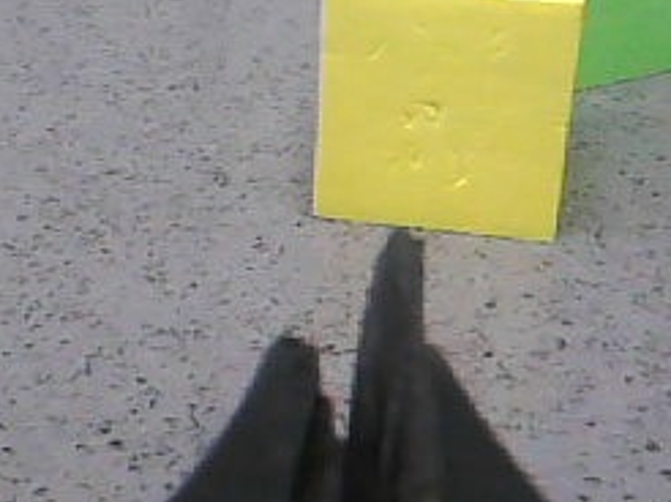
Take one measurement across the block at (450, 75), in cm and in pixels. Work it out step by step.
Real span ≈ 5.8 cm
Endpoints: (323, 64), (570, 87)
Span in the image = √((570 - 323)² + (87 - 64)²) = 248 px
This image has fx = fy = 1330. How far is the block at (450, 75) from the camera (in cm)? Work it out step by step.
Depth = focal length · real span / span in the image = 1330 · 5.8 / 248 = 31.1 cm
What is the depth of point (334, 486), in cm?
11.3
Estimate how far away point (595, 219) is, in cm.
34.0
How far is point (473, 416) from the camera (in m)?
0.106
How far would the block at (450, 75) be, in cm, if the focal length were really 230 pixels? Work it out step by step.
Depth = focal length · real span / span in the image = 230 · 5.8 / 248 = 5.4 cm
